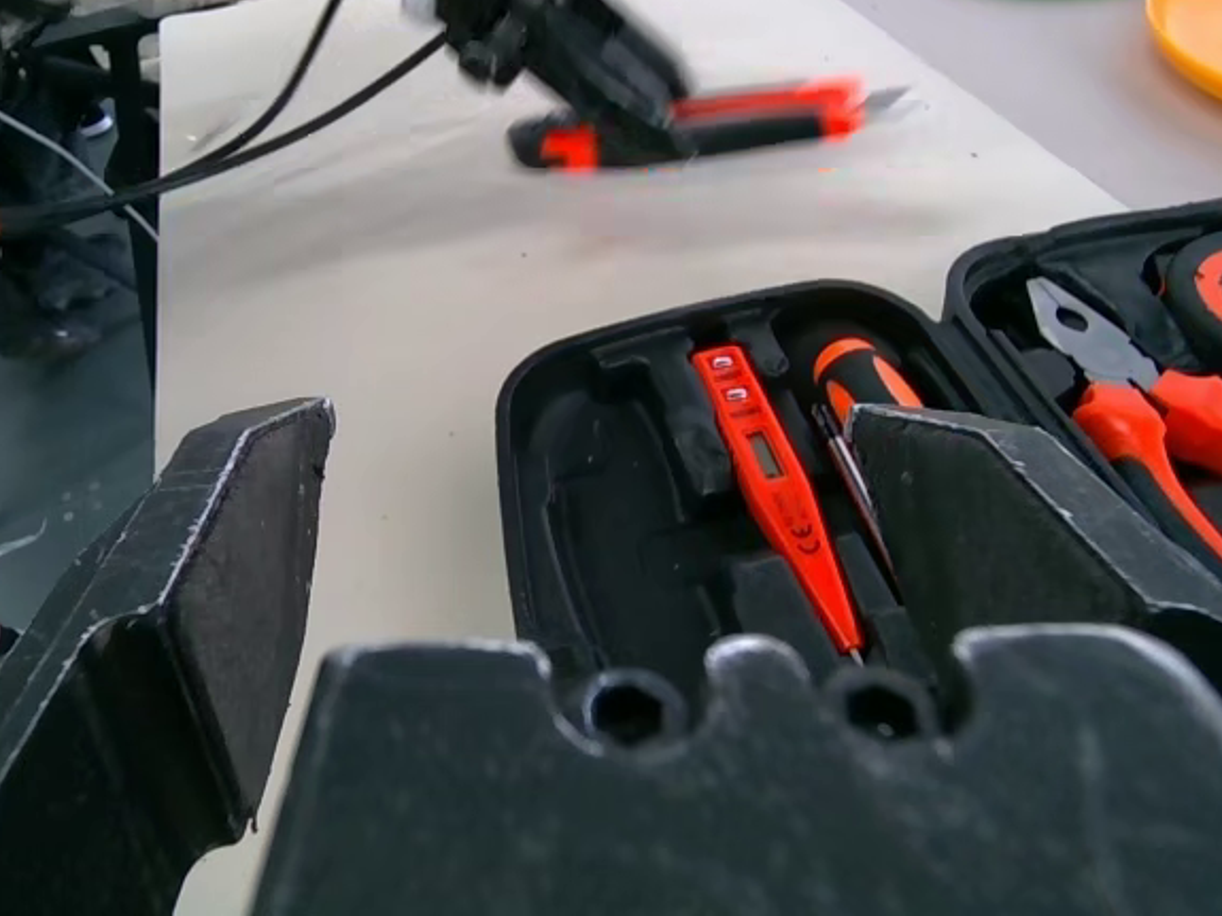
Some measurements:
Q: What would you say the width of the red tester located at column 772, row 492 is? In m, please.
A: 0.018 meters.
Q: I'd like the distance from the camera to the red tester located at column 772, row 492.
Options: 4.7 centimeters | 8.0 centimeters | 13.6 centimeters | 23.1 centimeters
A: 23.1 centimeters
